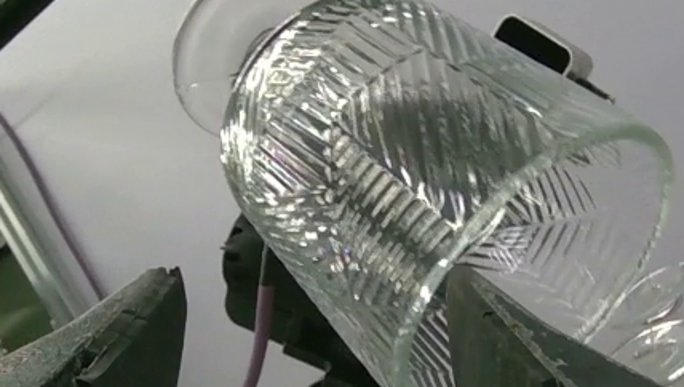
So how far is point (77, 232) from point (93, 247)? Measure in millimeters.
27 millimeters.

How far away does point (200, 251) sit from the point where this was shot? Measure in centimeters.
76.8 centimeters.

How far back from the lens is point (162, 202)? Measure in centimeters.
77.9 centimeters.

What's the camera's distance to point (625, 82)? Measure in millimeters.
639 millimeters.

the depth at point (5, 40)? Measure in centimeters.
256.6 centimeters.

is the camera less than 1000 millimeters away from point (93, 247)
Yes.

